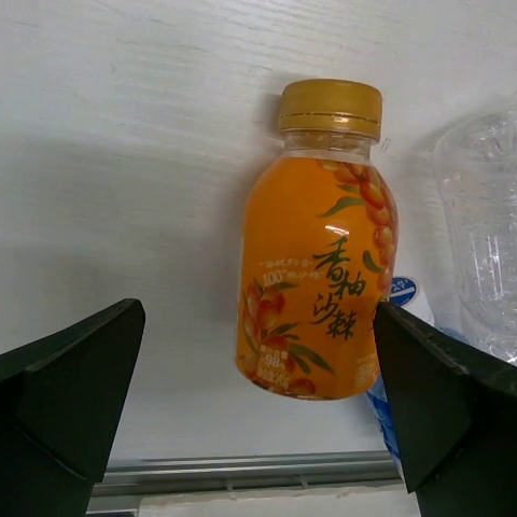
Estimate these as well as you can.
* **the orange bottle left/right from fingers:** right 2.2cm
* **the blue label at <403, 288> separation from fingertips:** 8.2cm
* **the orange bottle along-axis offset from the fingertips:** 2.2cm
